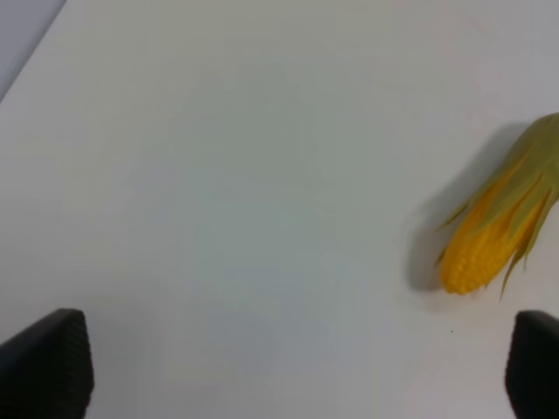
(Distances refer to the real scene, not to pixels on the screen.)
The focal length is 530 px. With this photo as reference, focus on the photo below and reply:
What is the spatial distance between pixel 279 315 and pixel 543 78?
0.337m

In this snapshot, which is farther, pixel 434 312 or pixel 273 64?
pixel 273 64

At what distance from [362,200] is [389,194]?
2.4 centimetres

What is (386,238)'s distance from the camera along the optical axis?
419mm

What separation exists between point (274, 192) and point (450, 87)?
195mm

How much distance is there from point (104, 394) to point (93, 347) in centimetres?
3.3

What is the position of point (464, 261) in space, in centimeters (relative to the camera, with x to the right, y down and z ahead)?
(12.6, 3.4, 37.3)

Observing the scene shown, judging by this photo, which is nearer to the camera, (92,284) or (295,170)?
(92,284)

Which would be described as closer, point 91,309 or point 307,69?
point 91,309

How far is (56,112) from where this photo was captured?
0.445 meters

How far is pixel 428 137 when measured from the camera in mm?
464

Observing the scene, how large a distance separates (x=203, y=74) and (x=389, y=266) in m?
0.233

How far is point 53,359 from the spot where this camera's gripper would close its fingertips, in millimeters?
52

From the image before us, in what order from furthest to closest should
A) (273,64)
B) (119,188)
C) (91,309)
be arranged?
(273,64) → (119,188) → (91,309)

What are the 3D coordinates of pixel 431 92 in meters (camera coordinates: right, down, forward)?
(0.133, -0.109, 0.483)

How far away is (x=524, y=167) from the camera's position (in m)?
0.405

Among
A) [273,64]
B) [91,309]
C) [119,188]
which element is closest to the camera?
[91,309]

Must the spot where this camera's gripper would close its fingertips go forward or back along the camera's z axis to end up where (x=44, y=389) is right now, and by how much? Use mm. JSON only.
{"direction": "back", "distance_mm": 22}

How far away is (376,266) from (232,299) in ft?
0.370

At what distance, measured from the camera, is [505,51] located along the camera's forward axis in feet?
1.673

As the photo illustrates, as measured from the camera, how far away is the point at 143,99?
17.96 inches

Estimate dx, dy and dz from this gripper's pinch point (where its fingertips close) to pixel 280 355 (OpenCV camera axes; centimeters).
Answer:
(-0.6, 6.9, 24.4)

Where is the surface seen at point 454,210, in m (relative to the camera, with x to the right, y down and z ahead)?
(0.139, -0.002, 0.435)

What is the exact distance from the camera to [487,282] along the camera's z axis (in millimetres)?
379

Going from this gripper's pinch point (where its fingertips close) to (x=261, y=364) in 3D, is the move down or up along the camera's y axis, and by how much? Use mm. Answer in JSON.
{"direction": "down", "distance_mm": 74}

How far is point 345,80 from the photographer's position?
18.91 inches

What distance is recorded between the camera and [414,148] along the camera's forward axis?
1.502 ft
